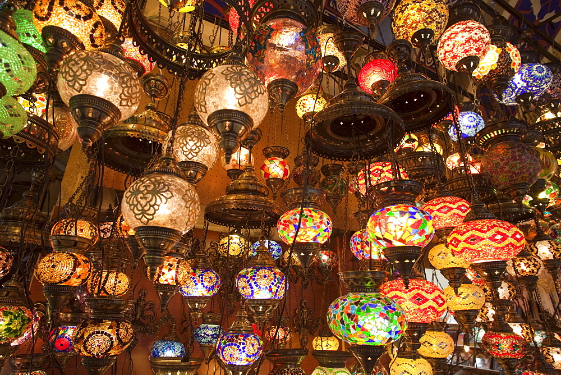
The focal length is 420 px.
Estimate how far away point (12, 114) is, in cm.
75.7
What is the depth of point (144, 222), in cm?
74.6
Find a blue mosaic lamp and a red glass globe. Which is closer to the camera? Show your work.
Blue mosaic lamp: pixel (261, 284), depth: about 120.7 cm
Red glass globe: pixel (486, 241), depth: about 109.2 cm
Depths: 109.2 < 120.7
Closer to the camera: red glass globe
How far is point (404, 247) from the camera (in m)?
0.937
